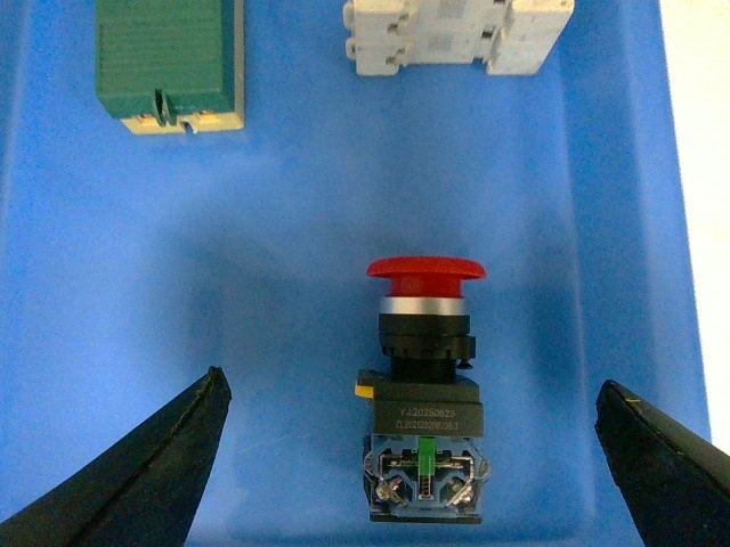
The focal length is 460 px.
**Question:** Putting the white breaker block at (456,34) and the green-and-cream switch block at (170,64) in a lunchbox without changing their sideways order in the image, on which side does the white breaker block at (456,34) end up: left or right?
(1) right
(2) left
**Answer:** (1)

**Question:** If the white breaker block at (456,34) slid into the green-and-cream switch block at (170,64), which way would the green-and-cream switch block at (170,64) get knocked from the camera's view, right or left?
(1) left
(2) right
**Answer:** (1)

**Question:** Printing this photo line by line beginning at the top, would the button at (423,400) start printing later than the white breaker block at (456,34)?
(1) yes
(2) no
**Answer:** (1)

